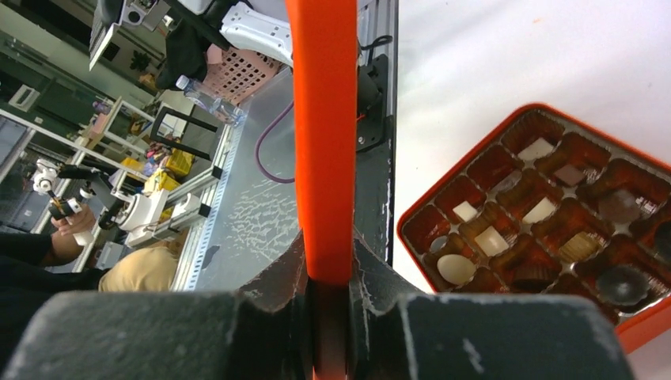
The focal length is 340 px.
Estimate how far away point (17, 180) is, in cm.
292.5
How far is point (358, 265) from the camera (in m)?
0.096
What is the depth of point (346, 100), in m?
0.067
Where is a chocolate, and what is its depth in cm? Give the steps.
Location: (623, 285)
Opposite edges: (622, 265), (622, 305)
Size in pixels = 305 − 265 = 40 px
Physical size ≈ 2.7 cm
Depth = focal length × physical size ÷ size in pixels = 340 × 2.7 ÷ 40 = 23.0 cm
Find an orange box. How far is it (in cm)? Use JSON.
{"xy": [487, 182], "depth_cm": 33.3}
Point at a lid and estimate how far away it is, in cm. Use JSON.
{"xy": [183, 82], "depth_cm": 85.9}
